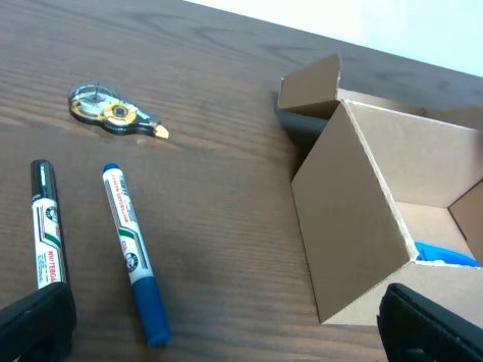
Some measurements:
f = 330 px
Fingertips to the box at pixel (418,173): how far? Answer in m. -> 0.30 m
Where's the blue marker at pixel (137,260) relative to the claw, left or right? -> left
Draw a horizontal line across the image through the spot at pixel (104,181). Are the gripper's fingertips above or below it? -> below
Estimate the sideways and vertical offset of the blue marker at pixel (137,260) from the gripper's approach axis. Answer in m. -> left: 0.06 m / down: 0.07 m
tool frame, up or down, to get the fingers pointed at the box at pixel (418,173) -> down
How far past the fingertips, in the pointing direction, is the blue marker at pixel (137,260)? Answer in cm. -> 10 cm
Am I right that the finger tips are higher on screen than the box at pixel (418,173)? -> no
